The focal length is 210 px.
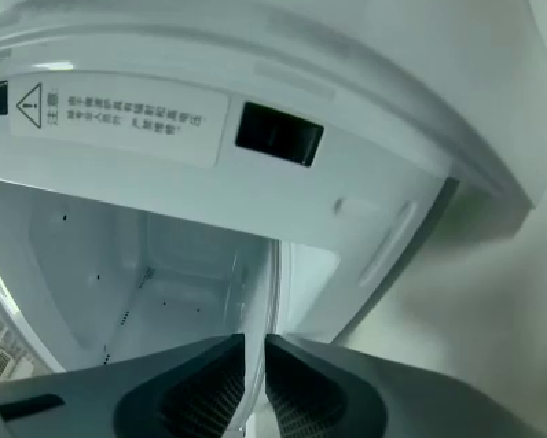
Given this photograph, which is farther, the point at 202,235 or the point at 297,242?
the point at 202,235

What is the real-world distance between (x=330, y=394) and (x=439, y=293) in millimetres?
66

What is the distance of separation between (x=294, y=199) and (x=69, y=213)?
0.720 ft

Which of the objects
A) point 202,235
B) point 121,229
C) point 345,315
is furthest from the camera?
point 202,235

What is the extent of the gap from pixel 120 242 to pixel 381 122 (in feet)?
1.132

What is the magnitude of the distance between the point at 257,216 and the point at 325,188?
0.023 meters

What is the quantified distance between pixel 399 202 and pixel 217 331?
35.1 centimetres

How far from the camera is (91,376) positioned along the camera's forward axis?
4.3cm

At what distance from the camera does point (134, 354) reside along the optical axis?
224mm

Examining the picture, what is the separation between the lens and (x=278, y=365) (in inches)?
3.45

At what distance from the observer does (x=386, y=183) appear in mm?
67

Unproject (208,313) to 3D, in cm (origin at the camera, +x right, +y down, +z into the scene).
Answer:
(-11.9, 17.5, 34.7)

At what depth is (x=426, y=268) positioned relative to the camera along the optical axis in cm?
8.9

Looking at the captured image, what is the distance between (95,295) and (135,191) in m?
0.256

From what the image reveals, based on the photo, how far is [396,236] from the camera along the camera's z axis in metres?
0.078

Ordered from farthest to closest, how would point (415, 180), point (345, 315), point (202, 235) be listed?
point (202, 235), point (345, 315), point (415, 180)

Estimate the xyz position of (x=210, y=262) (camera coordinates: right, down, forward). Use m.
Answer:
(-0.124, 0.087, 0.392)

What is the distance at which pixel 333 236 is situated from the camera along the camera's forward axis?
0.073 m

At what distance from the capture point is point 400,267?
0.102m

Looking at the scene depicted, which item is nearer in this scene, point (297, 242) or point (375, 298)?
point (297, 242)

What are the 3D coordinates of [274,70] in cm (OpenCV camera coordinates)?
(0.1, -3.7, 4.7)

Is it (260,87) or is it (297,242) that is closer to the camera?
(260,87)

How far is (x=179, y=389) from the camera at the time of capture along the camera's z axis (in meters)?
0.052
